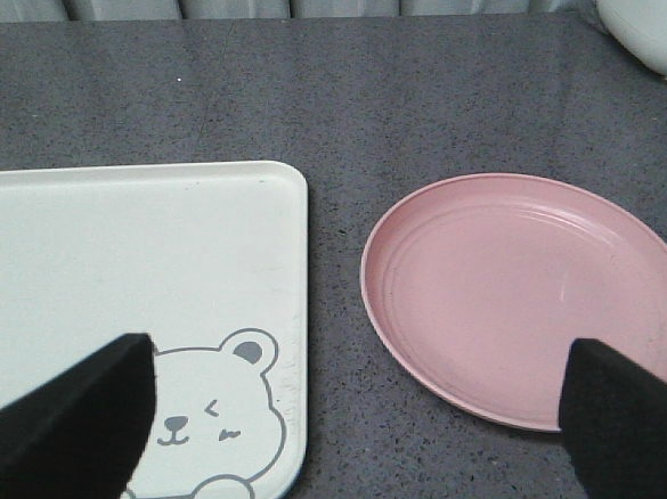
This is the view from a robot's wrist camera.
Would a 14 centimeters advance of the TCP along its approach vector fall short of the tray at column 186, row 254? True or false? True.
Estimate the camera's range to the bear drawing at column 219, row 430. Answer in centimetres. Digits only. 30.1
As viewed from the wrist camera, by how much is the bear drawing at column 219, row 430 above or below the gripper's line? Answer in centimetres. down by 13.2
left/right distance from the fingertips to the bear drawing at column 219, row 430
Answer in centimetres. left by 7.6
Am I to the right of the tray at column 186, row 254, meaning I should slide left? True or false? True.
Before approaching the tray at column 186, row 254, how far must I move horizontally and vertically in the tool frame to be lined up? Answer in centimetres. left by 12.0 and down by 8.0
